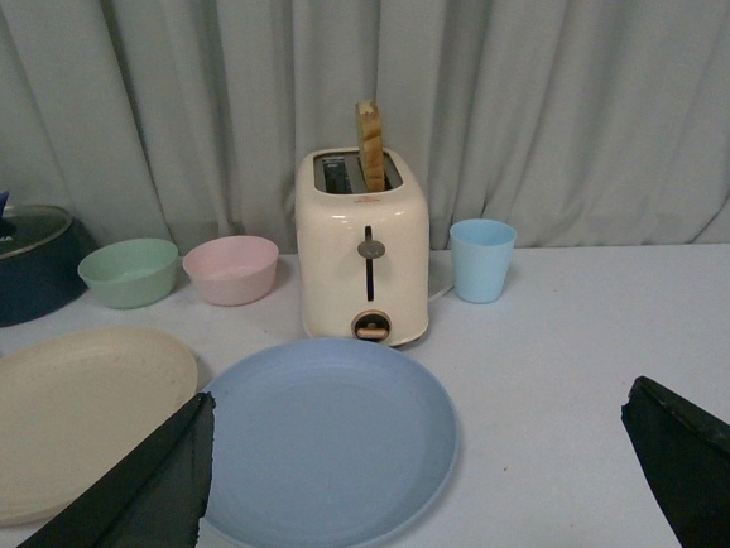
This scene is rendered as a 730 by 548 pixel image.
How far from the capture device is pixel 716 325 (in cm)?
57.0

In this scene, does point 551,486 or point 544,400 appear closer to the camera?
point 551,486

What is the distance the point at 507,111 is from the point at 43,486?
0.60 metres

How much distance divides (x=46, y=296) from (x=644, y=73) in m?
0.76

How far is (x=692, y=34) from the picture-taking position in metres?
0.57

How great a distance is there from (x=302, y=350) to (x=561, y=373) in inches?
10.21

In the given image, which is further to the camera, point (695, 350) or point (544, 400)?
point (695, 350)

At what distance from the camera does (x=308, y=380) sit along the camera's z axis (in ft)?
1.59

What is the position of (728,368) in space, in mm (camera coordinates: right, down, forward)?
(367, 95, 507)

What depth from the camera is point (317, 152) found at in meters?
0.61

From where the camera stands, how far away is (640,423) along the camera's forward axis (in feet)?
0.31

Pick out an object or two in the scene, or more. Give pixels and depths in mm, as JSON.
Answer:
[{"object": "beige plate", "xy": [62, 416], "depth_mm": 450}, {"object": "blue plate", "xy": [318, 442], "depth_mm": 420}]

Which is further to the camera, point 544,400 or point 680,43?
point 680,43

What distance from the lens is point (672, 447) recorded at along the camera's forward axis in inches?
3.32

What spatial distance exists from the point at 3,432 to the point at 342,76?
1.627ft

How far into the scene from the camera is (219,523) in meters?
0.35

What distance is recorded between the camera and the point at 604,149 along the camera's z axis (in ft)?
2.10

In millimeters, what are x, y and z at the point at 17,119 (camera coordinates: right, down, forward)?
(-424, -189, 604)
